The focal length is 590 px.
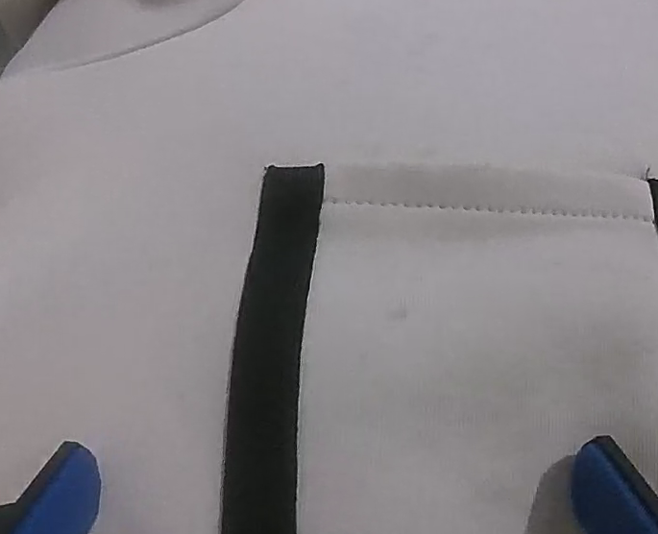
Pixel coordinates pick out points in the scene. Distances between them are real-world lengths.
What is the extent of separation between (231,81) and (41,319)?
0.086 m

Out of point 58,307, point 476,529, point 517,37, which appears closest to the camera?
point 476,529

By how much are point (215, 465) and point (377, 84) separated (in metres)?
0.113

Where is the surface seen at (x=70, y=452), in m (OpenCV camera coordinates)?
(-0.048, 0.034, 0.098)

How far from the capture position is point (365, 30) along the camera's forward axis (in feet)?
0.596

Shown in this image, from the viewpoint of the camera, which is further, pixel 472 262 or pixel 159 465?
pixel 472 262

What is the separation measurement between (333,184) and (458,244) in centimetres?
3.4

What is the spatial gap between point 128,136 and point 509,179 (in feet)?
0.337

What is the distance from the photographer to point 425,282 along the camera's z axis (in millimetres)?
133

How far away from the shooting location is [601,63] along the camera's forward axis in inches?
6.75

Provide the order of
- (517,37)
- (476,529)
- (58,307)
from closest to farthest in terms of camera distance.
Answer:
(476,529) → (58,307) → (517,37)

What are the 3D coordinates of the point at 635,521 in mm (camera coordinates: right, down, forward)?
(49, 40, 79)

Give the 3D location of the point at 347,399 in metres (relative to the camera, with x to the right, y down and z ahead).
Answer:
(0.004, 0.027, 0.117)

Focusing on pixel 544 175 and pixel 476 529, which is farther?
pixel 544 175

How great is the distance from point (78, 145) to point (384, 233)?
88mm

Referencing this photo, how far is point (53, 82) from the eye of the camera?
170 millimetres

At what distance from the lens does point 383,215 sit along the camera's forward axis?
14.4 cm

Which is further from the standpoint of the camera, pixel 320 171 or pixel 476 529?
pixel 320 171

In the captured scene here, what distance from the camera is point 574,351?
122 millimetres

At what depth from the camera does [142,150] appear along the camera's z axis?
151mm

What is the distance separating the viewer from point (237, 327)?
0.127 meters

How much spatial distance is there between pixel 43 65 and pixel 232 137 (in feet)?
0.271

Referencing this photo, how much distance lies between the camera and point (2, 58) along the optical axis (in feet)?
3.326
